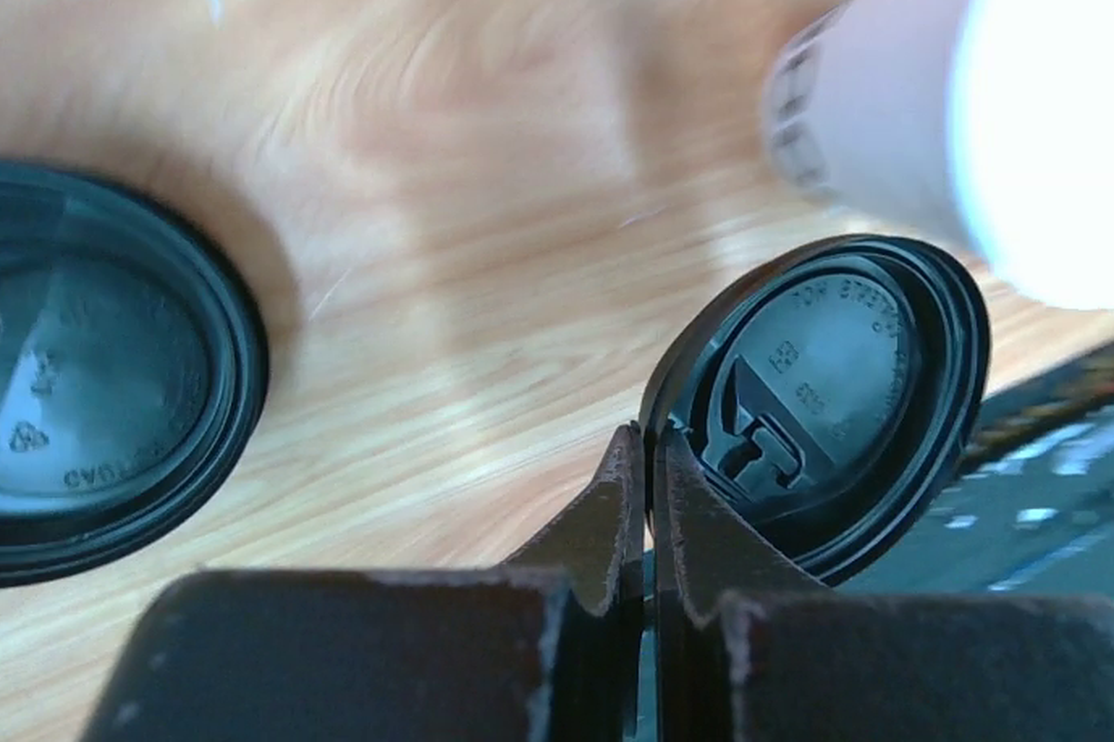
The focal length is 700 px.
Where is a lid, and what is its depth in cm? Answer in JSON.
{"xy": [113, 358], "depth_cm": 15.8}
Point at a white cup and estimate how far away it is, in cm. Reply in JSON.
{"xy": [1056, 112], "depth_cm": 12.9}
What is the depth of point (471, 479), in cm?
23.1
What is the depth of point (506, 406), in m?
0.228
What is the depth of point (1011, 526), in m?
0.320
